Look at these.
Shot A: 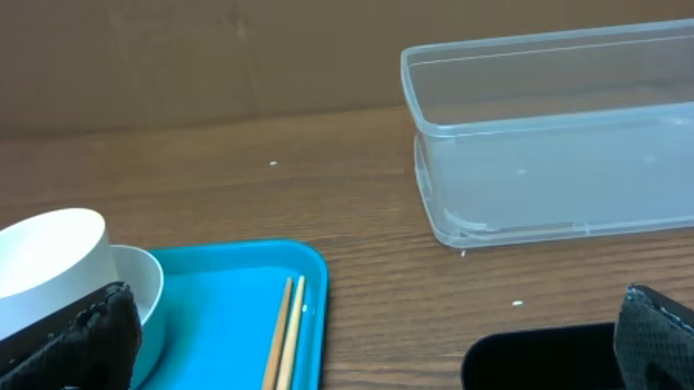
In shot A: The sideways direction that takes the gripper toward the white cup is left.
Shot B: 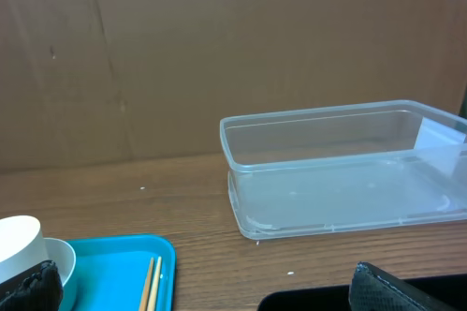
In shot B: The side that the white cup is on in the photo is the left.
